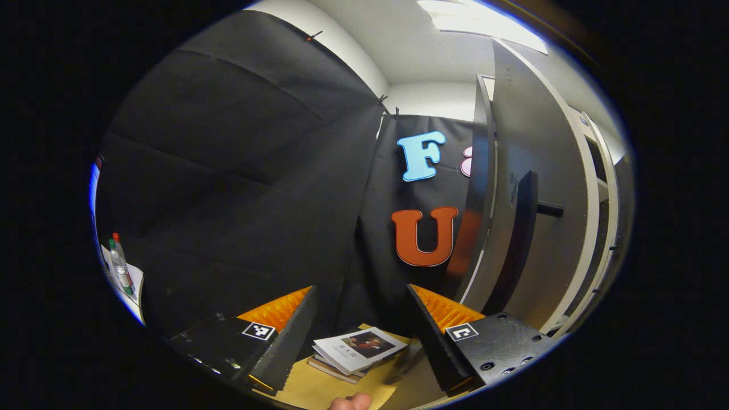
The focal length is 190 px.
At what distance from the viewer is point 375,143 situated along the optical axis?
92.5 centimetres

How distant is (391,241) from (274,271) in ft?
1.727

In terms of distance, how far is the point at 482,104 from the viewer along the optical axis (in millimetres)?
288

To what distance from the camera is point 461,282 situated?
23.7cm

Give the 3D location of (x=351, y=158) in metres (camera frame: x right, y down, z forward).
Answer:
(-0.057, -0.252, 0.790)

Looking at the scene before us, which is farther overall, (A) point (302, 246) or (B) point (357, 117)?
(B) point (357, 117)

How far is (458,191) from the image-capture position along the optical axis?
0.728 m

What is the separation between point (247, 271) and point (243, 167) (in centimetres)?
39.2

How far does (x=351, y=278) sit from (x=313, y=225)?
36.9cm

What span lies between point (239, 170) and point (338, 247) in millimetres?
527

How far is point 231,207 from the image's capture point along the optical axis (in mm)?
453

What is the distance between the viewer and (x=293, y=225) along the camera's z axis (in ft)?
1.998

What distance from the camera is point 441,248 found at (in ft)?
2.291

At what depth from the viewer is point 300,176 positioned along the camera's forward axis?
24.18 inches

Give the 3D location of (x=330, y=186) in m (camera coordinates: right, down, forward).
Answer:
(-0.134, -0.096, 0.709)

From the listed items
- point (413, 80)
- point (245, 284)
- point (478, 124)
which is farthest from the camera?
point (413, 80)

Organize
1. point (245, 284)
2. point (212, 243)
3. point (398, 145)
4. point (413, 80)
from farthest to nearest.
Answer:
point (413, 80)
point (398, 145)
point (245, 284)
point (212, 243)

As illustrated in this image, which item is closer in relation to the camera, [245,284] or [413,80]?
[245,284]

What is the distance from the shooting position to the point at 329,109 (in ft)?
2.098

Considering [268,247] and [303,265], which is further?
[303,265]

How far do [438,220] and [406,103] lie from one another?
152.3 cm

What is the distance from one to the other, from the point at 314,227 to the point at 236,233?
0.977 ft

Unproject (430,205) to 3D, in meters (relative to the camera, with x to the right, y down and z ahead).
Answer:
(0.299, -0.013, 0.773)
